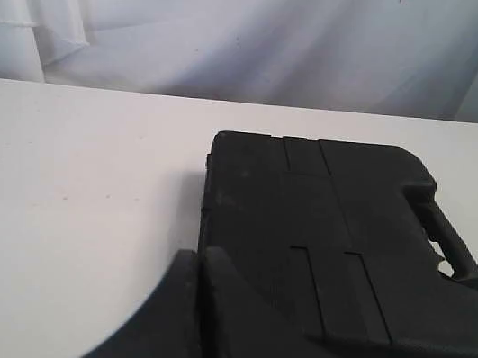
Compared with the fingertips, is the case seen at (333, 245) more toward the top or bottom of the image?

top

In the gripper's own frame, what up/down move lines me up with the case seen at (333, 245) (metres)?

0.083 m down

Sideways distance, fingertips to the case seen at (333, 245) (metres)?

0.096 m right

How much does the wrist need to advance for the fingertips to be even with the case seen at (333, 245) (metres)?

approx. 0.180 m

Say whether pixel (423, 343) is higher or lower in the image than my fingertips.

lower

